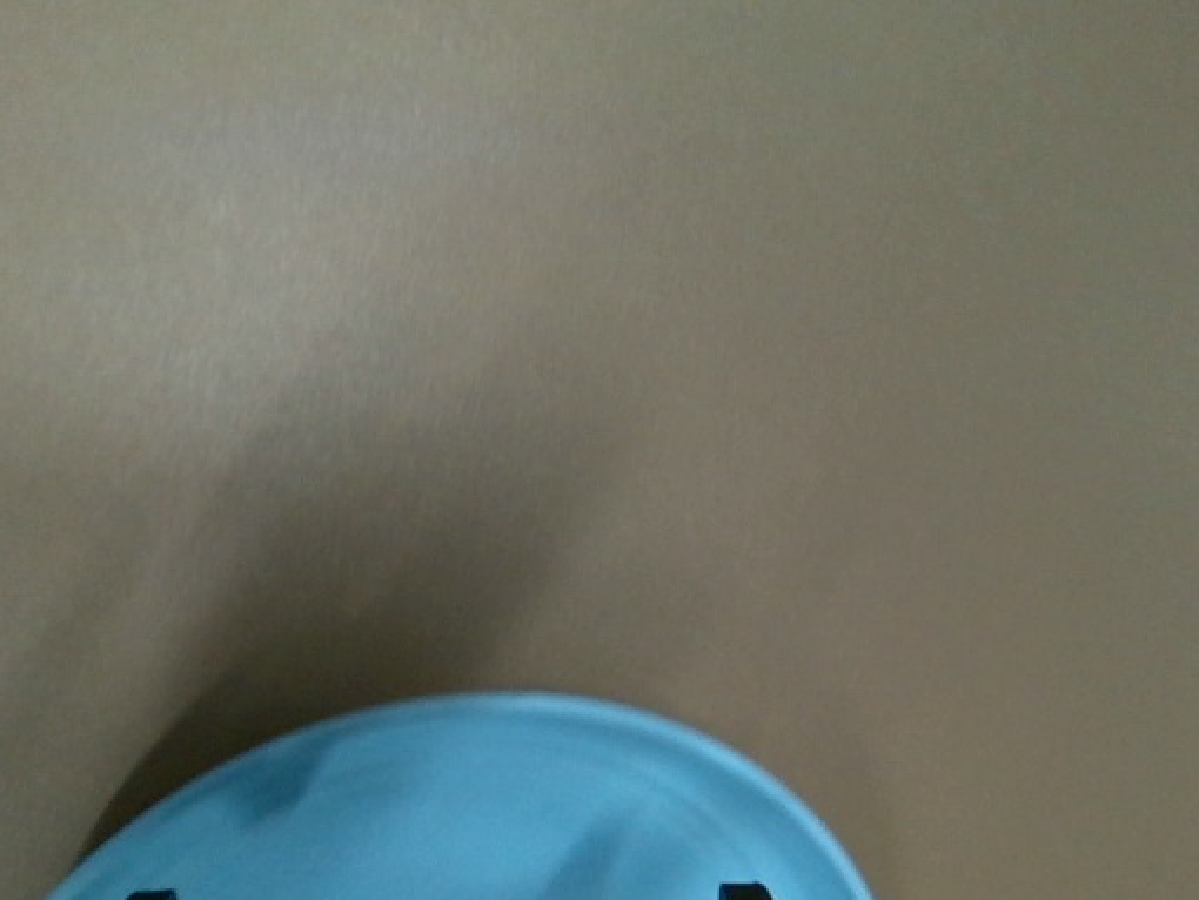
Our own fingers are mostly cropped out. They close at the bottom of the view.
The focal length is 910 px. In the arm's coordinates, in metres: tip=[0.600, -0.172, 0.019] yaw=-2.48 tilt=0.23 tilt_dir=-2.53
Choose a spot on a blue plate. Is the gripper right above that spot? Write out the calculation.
Blue plate: pixel (464, 823)
Spot straight below the gripper: (432, 845)
Error right in the image ~ 0.007 m
Error up in the image ~ 0.004 m
Image right, in the arm's axes = (cos(yaw), sin(yaw)) = (cos(-2.48), sin(-2.48)) = (-0.789, -0.614)
Image up, in the arm's axes = (-sin(yaw), cos(yaw)) = (0.614, -0.789)
Move = error right * image right + error up * image up = 0.007 * (-0.789, -0.614) + 0.004 * (0.614, -0.789) = (-0.003, -0.007) m
New position = tip + move = (0.600, -0.172) + (-0.003, -0.007) = (0.597, -0.179) m
Distance to move = sqrt((-0.003)**2 + (-0.007)**2) = 0.008 m
Lined up (within 0.02 m)? 0.008 < 0.02, so yes
